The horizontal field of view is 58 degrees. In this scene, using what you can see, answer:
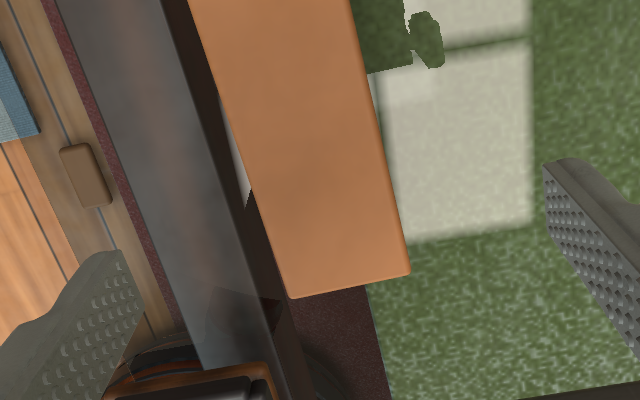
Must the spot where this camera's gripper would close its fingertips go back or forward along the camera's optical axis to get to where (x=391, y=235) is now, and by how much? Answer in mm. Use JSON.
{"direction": "forward", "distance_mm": 104}

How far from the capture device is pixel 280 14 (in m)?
0.22

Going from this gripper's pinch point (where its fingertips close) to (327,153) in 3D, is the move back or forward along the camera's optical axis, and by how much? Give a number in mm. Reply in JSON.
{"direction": "forward", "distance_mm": 88}

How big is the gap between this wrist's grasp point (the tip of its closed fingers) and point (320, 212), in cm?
10.0

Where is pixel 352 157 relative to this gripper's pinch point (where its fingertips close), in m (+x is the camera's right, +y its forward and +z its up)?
(0.011, 0.089, 0.028)

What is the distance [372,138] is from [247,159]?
53 millimetres

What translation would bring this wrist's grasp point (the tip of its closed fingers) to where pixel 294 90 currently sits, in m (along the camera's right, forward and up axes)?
(-0.013, 0.078, 0.054)

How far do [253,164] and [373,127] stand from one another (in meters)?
0.05

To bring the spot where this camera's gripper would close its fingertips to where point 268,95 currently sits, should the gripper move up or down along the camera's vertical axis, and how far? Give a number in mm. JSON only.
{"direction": "up", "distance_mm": 53}

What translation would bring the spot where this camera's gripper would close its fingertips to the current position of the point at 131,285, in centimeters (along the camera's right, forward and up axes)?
(-5.4, 0.4, -1.3)

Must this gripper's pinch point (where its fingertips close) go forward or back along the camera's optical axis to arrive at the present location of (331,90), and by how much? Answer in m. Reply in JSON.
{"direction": "forward", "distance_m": 0.077}

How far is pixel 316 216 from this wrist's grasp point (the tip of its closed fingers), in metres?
0.10

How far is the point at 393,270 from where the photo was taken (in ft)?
0.86

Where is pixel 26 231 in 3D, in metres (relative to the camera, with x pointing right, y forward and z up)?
(-0.595, 1.162, -0.064)

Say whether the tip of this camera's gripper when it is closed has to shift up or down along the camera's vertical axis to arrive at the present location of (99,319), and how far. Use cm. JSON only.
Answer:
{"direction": "down", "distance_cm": 1.8}

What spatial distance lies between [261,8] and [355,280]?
0.13 metres

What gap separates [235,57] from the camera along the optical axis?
0.23 metres

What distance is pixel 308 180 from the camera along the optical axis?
0.25 m

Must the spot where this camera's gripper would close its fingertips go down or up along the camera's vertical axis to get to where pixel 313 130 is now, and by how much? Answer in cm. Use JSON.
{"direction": "up", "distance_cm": 3.9}

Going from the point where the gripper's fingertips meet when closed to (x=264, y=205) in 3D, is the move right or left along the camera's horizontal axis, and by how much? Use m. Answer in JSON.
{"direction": "left", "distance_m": 0.027}
